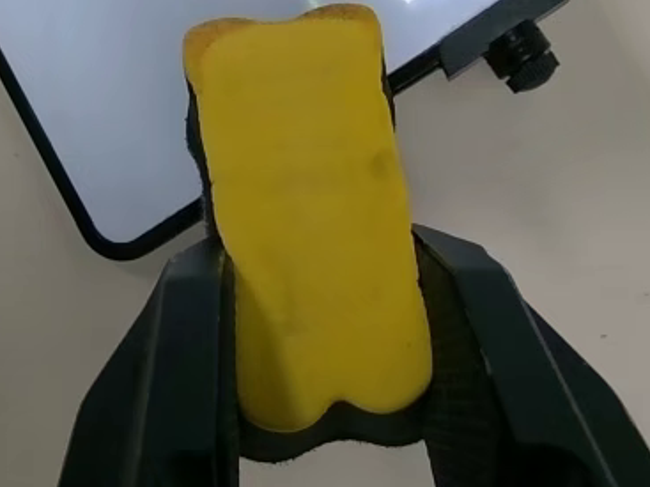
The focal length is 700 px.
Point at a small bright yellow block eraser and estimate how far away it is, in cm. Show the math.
Location: (293, 114)
Edges: (220, 231), (405, 201)
Apparent size = √((405 − 220)² + (231 − 201)²) = 187 px
Real size ≈ 2.4 cm
Depth = focal length × real size ÷ apparent size = 700 × 2.4 ÷ 187 = 9.0 cm
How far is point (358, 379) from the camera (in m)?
0.08
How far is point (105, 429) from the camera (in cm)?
6.4
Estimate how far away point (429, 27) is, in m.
0.16
